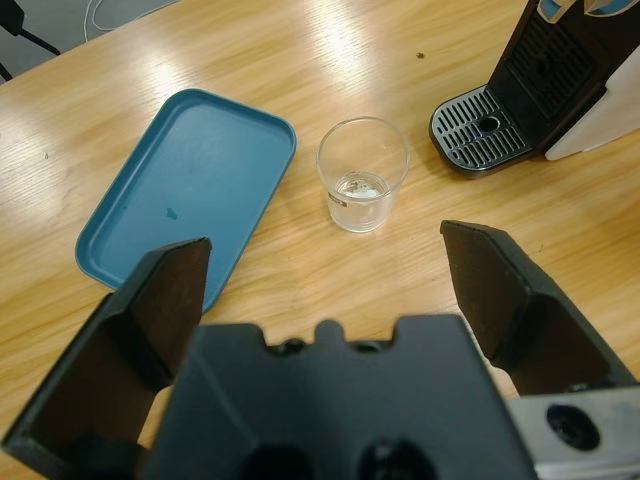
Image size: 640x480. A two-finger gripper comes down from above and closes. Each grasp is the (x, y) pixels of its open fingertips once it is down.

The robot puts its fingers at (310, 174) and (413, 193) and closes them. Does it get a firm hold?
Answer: Yes

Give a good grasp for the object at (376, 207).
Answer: [[311, 172], [416, 176]]

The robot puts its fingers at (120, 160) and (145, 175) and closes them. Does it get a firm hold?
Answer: Yes

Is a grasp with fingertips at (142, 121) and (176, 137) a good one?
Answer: Yes

